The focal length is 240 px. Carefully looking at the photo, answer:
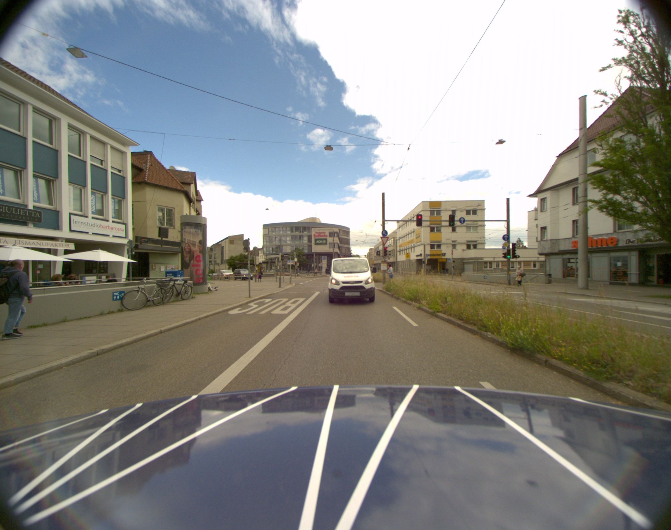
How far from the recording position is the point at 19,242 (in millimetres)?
10201

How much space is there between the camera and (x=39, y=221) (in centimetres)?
1124

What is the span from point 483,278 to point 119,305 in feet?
93.2

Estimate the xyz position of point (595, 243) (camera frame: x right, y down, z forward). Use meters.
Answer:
(21.78, -2.05, 19.83)

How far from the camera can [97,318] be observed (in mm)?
7243

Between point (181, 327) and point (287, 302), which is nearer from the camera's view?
point (181, 327)

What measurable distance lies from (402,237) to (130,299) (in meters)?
63.7

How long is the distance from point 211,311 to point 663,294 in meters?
24.1

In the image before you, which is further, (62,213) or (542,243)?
(542,243)

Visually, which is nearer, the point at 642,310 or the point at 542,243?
the point at 642,310

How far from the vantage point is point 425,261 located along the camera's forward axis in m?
43.4

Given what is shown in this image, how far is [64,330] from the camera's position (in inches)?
239

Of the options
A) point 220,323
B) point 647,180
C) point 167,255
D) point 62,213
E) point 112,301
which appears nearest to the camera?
point 220,323

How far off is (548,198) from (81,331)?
3386 centimetres

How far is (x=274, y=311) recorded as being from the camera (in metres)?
9.21

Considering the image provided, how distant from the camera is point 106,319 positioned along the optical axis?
736cm

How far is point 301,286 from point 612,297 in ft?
65.8

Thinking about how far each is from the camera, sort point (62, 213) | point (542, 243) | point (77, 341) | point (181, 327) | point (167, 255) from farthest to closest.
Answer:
point (542, 243) → point (167, 255) → point (62, 213) → point (181, 327) → point (77, 341)

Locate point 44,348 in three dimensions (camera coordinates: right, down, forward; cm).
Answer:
(-584, 162, 472)

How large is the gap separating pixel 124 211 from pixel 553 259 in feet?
121

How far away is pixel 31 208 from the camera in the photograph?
36.6ft

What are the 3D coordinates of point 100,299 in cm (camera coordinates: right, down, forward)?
(-737, 98, 734)

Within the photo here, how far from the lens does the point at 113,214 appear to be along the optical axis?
1524cm
